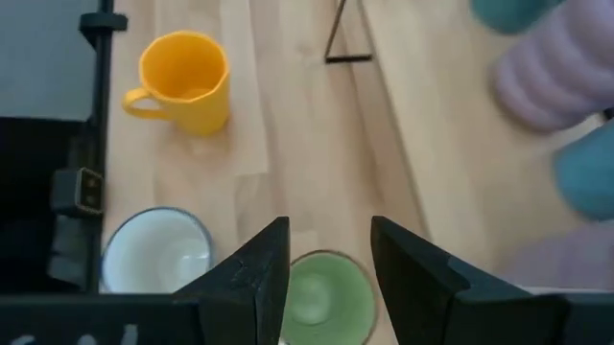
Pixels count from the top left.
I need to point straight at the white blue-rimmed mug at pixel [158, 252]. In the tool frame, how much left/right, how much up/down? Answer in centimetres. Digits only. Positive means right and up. [-16.5, -13.6]
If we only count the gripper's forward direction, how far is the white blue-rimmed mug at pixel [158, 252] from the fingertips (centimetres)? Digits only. 18.3
